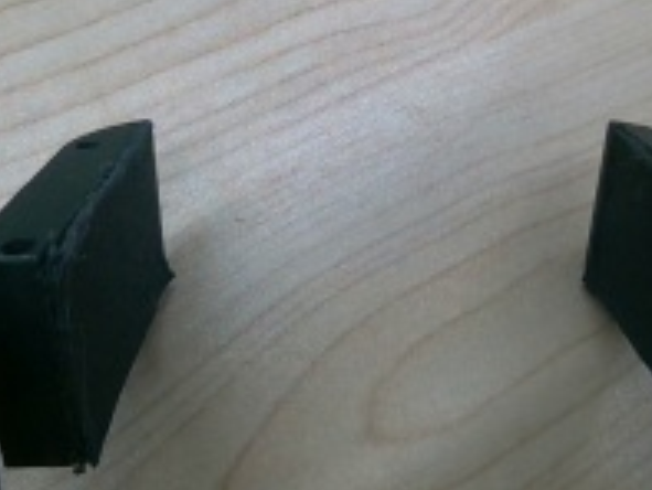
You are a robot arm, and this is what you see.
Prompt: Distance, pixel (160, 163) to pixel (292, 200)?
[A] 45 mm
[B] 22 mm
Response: B

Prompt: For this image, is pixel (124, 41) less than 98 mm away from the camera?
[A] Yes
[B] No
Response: B

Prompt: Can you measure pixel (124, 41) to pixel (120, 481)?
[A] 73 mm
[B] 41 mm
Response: A

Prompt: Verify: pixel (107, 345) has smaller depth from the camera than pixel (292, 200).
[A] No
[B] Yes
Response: B

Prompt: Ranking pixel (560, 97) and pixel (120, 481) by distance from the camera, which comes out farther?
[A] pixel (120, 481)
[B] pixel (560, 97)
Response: B

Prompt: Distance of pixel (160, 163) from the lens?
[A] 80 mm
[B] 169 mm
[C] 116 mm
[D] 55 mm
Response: C

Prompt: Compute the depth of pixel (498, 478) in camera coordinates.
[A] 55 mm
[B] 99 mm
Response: B

